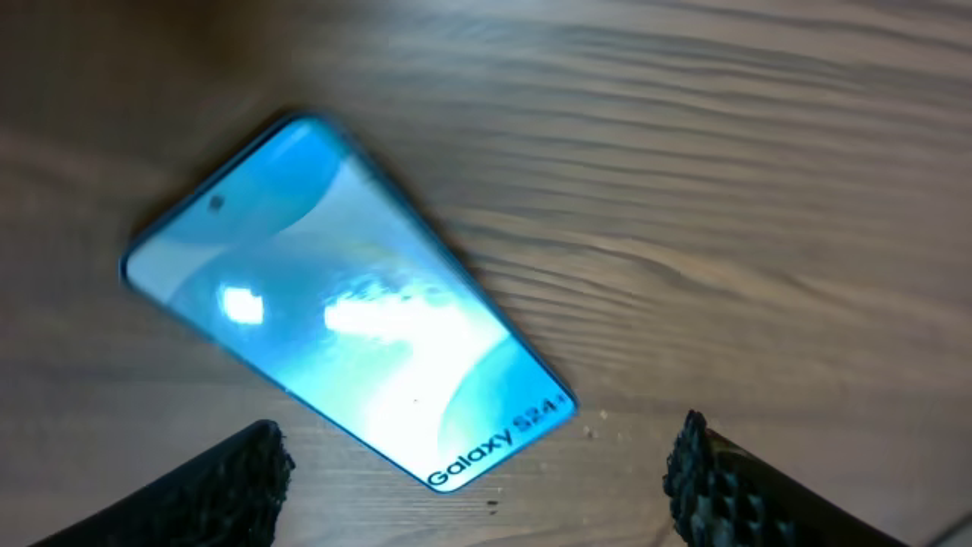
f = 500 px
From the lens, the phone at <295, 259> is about 14.6 cm away.
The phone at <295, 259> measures 7.4 cm across.
